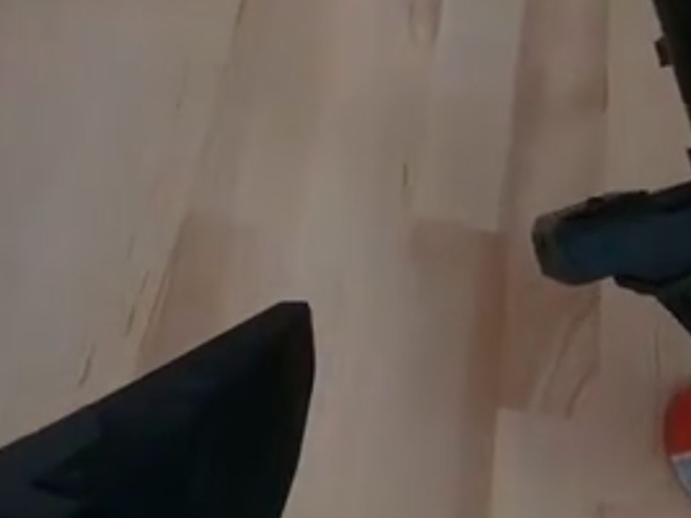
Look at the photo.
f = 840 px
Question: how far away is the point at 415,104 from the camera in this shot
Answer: about 39 centimeters

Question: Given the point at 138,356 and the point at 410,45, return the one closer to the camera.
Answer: the point at 138,356

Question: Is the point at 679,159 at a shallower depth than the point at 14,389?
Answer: no

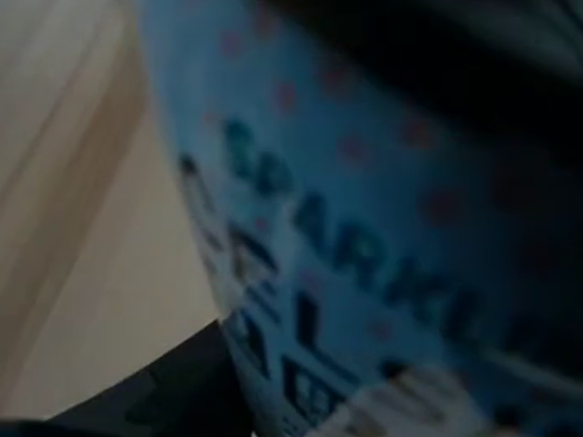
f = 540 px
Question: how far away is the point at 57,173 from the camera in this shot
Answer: about 34 centimeters

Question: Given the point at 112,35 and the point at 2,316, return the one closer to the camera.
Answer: the point at 2,316

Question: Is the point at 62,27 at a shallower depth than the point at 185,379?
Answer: no

